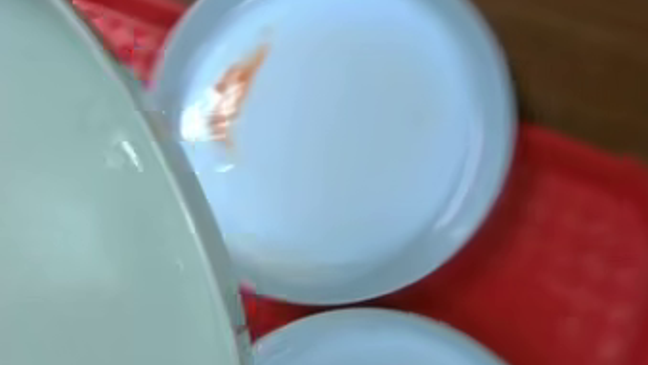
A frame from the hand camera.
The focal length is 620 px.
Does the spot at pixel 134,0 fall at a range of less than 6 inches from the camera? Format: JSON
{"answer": false}
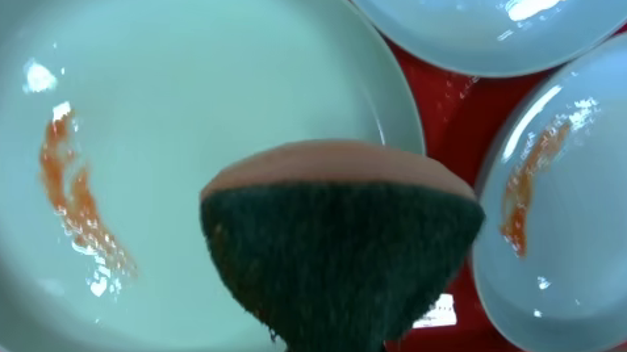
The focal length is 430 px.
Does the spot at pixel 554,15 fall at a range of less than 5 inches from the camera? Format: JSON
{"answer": false}
